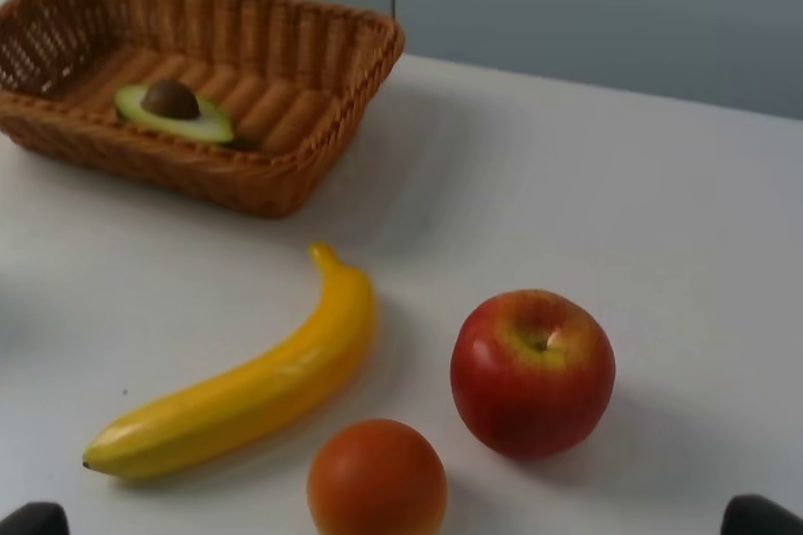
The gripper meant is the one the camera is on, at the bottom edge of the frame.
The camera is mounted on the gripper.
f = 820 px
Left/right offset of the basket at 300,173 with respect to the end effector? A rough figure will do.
Probably 4 cm left.
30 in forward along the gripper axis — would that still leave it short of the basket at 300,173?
no
